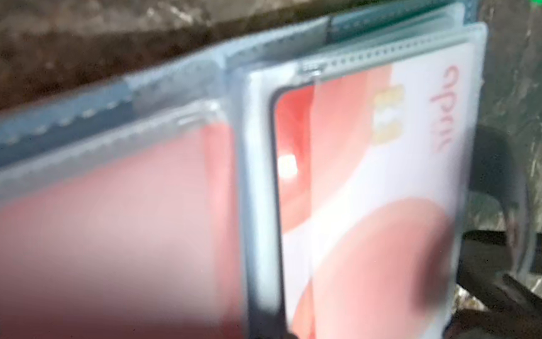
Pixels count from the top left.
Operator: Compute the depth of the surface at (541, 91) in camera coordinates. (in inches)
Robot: 7.0 inches.
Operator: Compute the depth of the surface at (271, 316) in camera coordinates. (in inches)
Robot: 3.4 inches.
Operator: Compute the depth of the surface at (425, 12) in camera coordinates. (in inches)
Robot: 4.0 inches.
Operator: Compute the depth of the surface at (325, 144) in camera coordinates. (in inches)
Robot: 3.1 inches.
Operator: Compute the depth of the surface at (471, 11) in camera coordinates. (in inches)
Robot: 4.7 inches.
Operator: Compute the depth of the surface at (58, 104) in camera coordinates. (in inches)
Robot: 2.2 inches.
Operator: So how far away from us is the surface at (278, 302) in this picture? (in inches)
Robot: About 3.4 inches from the camera.
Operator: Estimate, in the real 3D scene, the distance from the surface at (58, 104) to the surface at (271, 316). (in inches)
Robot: Close to 2.1 inches.
